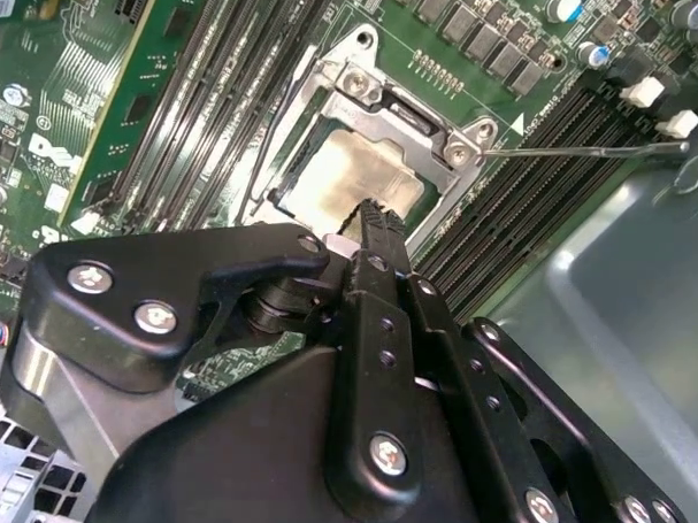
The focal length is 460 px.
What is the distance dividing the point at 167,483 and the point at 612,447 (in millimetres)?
89

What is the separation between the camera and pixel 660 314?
0.153 meters

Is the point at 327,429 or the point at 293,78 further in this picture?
the point at 293,78

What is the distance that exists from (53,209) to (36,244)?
2.1cm

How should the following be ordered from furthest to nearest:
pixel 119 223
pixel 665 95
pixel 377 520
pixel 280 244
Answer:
pixel 119 223
pixel 665 95
pixel 280 244
pixel 377 520

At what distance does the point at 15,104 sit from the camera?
157 millimetres

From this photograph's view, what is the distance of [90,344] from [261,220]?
0.397 feet

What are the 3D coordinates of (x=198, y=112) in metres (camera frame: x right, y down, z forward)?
(-0.054, -0.054, 0.162)

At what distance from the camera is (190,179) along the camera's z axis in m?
0.175

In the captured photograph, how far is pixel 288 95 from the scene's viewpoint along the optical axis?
16.1 cm

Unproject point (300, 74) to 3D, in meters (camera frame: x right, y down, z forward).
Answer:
(-0.017, -0.065, 0.158)

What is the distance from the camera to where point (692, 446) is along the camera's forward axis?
0.415 feet

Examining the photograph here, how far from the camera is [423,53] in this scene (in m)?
0.157

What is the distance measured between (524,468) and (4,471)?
255 millimetres

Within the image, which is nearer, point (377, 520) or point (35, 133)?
point (377, 520)

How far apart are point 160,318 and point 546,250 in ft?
0.578

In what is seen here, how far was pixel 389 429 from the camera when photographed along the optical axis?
0.067 meters

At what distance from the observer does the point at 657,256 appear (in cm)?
16.5

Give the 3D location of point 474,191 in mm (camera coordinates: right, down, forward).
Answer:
(51, -28, 185)

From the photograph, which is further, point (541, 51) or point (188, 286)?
point (541, 51)

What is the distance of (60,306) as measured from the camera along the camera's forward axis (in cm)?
6.2

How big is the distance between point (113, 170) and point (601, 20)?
0.573ft

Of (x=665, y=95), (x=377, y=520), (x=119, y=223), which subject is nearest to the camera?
(x=377, y=520)
